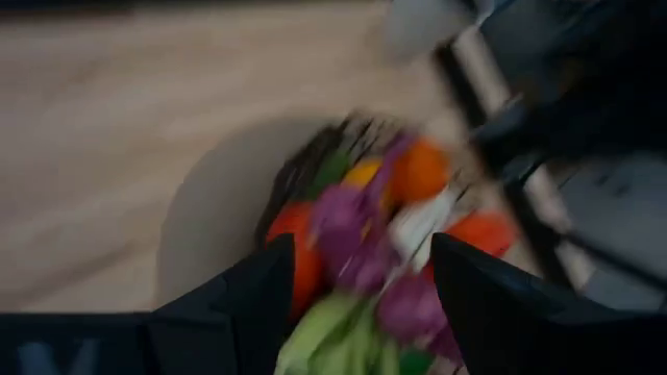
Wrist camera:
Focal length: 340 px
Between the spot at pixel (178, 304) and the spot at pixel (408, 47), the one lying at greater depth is the spot at pixel (408, 47).
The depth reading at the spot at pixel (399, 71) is 59.7 cm.
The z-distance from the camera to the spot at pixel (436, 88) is 64.6 cm.
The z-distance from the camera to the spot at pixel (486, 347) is 7.5 cm.
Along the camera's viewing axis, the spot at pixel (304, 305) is 30.9 cm out.
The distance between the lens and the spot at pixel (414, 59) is 59.2 cm.
